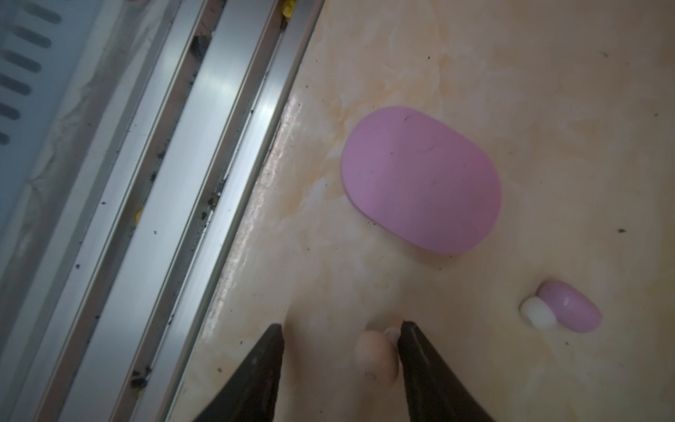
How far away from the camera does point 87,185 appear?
0.101 meters

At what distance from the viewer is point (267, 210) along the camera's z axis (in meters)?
0.105

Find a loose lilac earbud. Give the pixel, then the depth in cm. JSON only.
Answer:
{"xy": [564, 306], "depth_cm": 9.6}

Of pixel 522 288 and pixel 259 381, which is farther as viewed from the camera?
pixel 522 288

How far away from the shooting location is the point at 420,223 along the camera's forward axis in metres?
0.083

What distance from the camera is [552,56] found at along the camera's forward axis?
0.112 m

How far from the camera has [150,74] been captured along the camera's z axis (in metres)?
0.104

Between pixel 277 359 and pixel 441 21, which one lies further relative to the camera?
pixel 441 21

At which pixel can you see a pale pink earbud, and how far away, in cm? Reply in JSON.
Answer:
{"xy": [377, 355], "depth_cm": 9.4}

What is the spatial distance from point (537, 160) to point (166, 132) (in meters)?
0.171

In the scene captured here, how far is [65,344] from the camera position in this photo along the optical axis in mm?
101

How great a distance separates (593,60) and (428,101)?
83 millimetres

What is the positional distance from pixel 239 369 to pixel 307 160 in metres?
0.075

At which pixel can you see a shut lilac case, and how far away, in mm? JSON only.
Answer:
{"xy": [419, 179], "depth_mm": 83}

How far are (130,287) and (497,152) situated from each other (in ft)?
0.570

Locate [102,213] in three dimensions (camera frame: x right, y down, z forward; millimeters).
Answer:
(-103, 4, 102)

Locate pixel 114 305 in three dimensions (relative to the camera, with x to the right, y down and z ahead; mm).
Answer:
(-98, 41, 102)

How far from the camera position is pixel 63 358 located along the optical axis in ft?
0.331

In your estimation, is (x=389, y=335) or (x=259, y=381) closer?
(x=259, y=381)

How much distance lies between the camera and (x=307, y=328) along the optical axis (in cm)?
10.4
